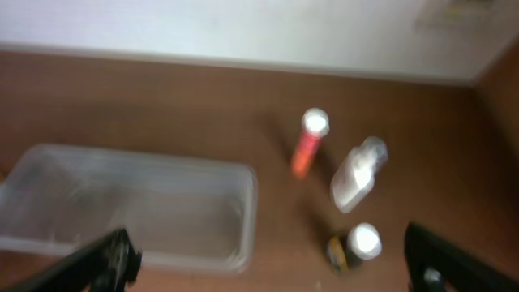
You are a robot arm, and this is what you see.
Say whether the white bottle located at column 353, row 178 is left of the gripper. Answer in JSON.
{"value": false}
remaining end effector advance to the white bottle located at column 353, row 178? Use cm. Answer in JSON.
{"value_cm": 25.2}
